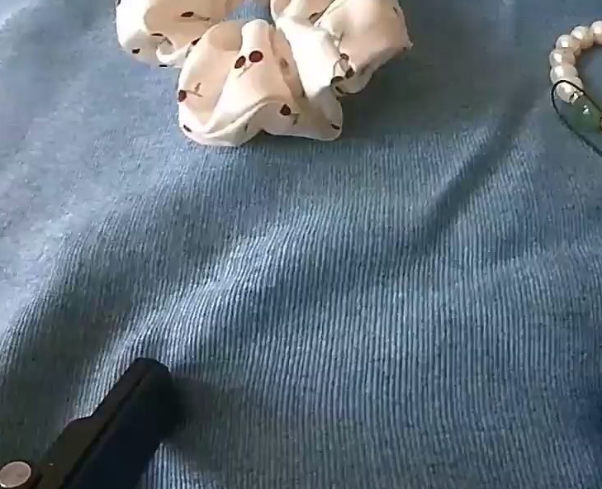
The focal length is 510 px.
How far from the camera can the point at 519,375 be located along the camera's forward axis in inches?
3.86

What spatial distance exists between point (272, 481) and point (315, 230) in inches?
2.40

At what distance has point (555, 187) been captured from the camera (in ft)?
0.406

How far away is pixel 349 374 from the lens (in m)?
0.105

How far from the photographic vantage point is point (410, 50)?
16.0 centimetres

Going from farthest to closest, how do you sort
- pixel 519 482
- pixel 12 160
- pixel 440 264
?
pixel 12 160 → pixel 440 264 → pixel 519 482

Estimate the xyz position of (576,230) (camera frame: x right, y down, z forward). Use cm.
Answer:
(7.0, -0.3, 11.6)

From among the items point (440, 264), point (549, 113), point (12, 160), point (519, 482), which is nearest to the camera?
point (519, 482)

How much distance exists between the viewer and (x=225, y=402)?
0.106 metres

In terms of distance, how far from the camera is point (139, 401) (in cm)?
9.4

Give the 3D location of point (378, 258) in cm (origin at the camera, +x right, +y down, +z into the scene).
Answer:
(1.8, 0.3, 12.0)

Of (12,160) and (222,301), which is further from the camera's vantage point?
(12,160)

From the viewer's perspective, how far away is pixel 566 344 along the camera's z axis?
100mm

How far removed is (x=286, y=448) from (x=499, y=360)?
49 millimetres

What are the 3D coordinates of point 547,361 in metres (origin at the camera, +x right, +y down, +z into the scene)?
(0.052, 0.026, 0.099)

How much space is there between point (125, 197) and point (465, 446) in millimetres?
111

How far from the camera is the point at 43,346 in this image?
0.393 ft

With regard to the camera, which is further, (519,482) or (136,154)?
(136,154)

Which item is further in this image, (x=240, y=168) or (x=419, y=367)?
(x=240, y=168)

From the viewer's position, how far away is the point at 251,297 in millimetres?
119

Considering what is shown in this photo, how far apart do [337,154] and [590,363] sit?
8.6 cm

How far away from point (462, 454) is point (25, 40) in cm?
23.9

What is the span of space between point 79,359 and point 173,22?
94 millimetres
